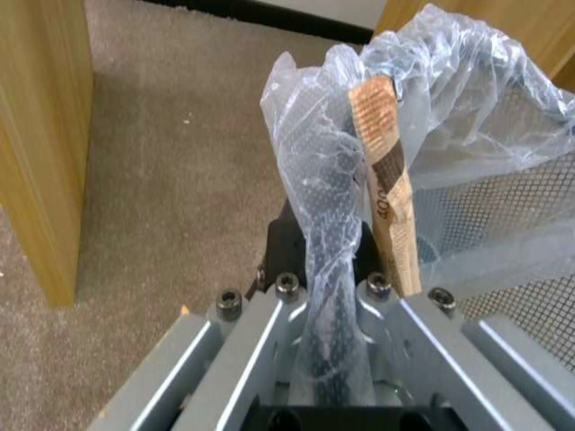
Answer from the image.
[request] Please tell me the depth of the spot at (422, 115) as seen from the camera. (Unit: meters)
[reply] 0.137 m, roughly.
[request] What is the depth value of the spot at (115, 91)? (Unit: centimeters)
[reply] Roughly 58.0 cm.
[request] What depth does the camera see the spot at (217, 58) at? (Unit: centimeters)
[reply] It's about 75.0 cm away.
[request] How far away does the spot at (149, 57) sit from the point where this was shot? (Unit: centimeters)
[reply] 66.4 cm.
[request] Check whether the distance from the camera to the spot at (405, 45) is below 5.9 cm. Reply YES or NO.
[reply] NO
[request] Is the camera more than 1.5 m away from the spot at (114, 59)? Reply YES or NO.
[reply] NO
